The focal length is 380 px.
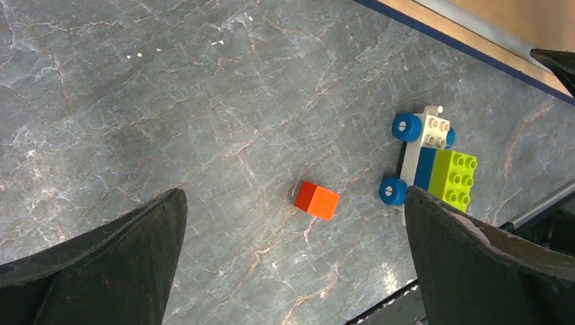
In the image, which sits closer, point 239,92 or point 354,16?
point 239,92

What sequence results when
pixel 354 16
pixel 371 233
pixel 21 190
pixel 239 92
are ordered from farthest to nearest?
pixel 371 233
pixel 354 16
pixel 239 92
pixel 21 190

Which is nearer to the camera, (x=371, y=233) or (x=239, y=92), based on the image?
(x=239, y=92)

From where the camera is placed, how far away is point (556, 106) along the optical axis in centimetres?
48.7

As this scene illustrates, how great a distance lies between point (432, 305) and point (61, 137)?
246 millimetres

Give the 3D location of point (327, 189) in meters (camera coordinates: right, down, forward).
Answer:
(0.034, 0.022, 0.320)

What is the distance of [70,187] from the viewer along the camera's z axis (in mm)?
260

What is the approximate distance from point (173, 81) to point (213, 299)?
17.8 cm

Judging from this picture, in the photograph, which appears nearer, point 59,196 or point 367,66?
point 59,196

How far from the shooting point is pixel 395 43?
1.184 feet

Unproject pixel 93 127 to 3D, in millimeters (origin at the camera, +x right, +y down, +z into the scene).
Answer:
(-133, -24, 261)

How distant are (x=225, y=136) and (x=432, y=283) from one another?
215 mm

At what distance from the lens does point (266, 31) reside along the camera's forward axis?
0.997 ft

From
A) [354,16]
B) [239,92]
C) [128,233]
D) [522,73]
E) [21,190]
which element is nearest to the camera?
[128,233]

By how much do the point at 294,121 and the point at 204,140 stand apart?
0.08 meters

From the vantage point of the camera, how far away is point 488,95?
427 mm

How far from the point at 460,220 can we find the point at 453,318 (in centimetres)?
2.6

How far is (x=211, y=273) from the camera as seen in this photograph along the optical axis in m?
0.31

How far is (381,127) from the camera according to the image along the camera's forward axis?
1.202ft

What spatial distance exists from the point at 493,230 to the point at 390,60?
0.29 metres

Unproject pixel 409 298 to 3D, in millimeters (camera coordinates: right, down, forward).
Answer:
(133, 148, 412)

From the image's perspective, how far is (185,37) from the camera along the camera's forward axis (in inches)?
10.97

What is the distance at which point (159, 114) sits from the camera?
0.912ft
